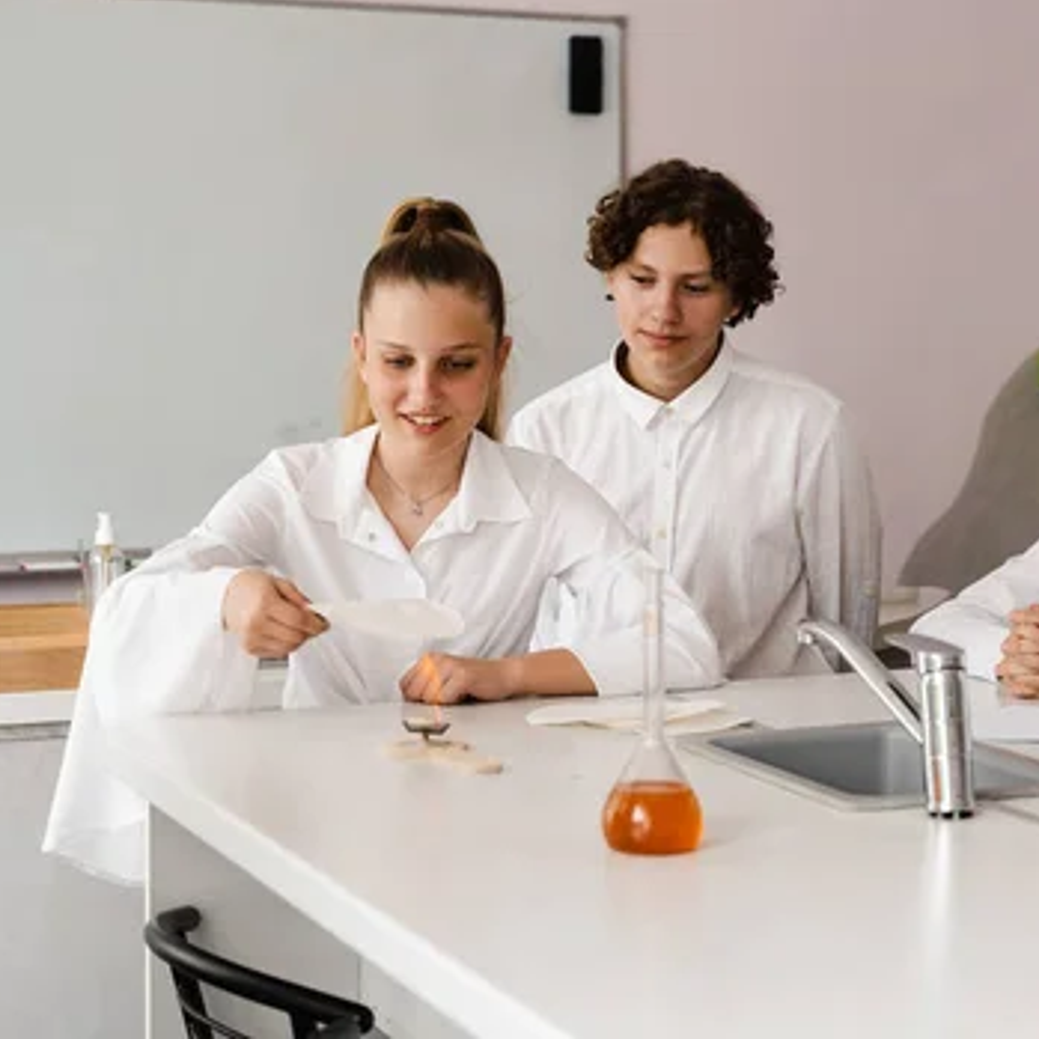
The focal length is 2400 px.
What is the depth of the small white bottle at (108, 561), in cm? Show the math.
Edges: (95, 515), (94, 607)
Real size ≈ 13.8 cm
Size in the image = sqrt((95 - 94)^2 + (607 - 515)^2) = 92 px
Distance = focal length * real size / size in the image = 2400 * 13.8 / 92 = 360.0 cm
